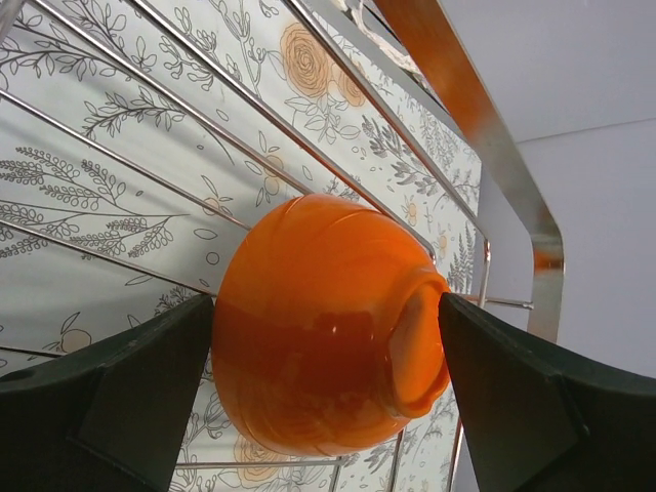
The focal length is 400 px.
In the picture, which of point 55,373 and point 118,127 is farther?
point 118,127

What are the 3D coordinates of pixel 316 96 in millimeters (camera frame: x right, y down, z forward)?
(-7, -86, 225)

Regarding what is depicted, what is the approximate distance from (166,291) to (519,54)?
0.30 m

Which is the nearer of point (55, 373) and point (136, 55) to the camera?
point (55, 373)

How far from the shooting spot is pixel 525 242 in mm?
407

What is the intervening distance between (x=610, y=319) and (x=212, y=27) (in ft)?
1.25

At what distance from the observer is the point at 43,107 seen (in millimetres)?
129

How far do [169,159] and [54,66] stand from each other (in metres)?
0.05

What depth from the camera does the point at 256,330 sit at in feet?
0.42

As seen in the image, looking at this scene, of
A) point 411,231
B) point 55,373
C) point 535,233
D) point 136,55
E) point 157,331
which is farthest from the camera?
point 411,231

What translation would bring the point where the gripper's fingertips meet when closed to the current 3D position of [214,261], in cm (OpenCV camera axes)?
(-4.9, -1.4, 3.0)

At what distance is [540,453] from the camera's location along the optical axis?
76 millimetres

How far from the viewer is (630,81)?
0.31 metres

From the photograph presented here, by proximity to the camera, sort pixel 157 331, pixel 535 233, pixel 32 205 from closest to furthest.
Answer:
pixel 157 331 → pixel 32 205 → pixel 535 233

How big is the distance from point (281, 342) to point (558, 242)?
136mm

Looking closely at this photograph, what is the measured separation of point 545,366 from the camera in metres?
0.08

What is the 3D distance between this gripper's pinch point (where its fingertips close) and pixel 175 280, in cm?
6.3

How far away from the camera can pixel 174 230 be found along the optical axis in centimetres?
16.4

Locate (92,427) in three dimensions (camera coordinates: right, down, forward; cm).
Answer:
(-4.4, 3.3, 7.4)

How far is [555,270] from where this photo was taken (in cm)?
18.9

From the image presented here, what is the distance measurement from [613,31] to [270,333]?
0.993ft

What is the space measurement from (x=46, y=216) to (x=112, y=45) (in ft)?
0.22

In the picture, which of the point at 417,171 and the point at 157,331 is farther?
the point at 417,171

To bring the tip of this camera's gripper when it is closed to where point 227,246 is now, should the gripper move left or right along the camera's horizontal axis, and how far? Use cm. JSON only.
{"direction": "left", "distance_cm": 4.5}

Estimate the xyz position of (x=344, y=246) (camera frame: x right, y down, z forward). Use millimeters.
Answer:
(6, -1, 137)

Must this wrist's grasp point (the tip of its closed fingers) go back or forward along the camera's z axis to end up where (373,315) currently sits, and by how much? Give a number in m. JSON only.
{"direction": "back", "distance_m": 0.020}

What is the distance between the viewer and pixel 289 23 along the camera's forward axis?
209 mm
